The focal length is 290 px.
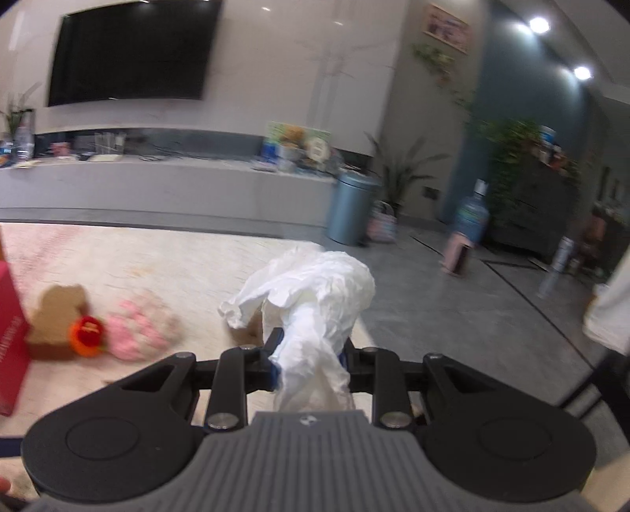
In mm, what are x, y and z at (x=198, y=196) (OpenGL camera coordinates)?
(-676, 415, -1641)

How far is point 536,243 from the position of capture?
7.668 feet

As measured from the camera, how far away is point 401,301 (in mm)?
1321

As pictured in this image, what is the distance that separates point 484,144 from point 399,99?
91.0 cm

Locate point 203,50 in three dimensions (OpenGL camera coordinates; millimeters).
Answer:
(-636, 1265, -1309)

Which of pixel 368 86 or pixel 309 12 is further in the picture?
pixel 368 86

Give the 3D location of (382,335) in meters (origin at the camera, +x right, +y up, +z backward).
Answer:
(0.267, -0.266, -1.084)

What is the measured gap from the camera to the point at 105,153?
1501 mm

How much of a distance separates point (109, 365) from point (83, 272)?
222 mm

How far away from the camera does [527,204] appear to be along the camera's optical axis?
2066mm

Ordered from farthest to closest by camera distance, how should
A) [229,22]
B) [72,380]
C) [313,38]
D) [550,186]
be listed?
[550,186]
[313,38]
[229,22]
[72,380]

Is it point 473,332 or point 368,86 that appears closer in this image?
point 473,332

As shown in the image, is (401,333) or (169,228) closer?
(401,333)

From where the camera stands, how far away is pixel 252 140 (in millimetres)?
1793

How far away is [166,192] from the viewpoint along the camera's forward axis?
1582 mm

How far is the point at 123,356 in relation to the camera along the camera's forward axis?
0.878 feet

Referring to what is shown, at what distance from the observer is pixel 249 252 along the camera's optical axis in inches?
21.91

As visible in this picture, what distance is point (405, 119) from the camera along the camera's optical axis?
6.198ft

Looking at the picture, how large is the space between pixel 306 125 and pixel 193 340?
1.78m

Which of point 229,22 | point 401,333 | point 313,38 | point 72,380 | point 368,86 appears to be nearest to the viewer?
point 72,380

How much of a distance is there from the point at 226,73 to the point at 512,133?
2253 mm

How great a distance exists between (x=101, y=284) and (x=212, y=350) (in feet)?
0.74

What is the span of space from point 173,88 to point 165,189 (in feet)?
2.06
